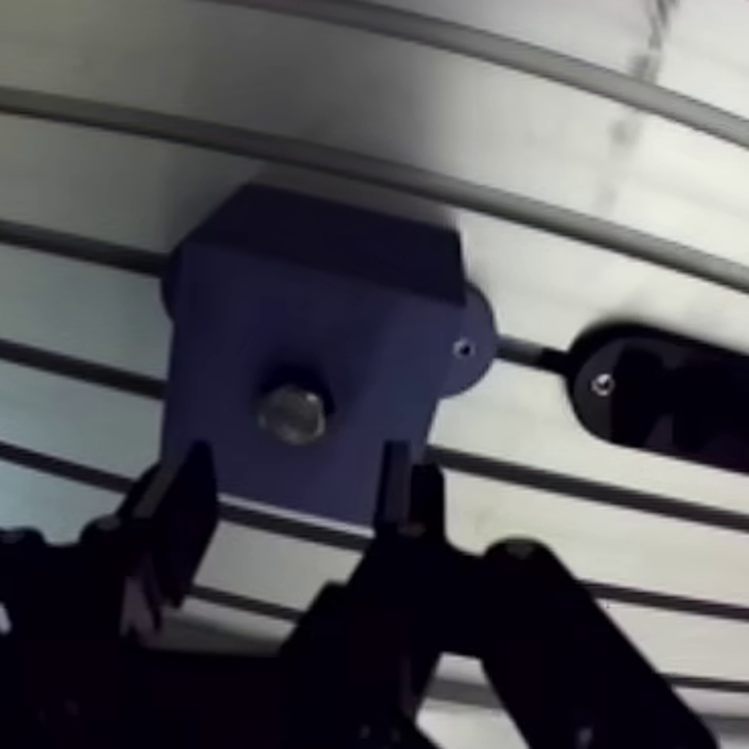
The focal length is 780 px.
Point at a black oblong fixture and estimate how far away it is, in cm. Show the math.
Location: (682, 399)
Edge pixels: (675, 457), (704, 344)
Span in the image = √((704 − 675)² + (457 − 344)²) = 117 px
Actual span ≈ 4.2 cm
Depth = focal length × actual span / span in the image = 780 × 4.2 / 117 = 28.0 cm
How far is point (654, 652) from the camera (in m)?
0.35
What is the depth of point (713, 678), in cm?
36.7
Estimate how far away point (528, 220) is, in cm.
26.2
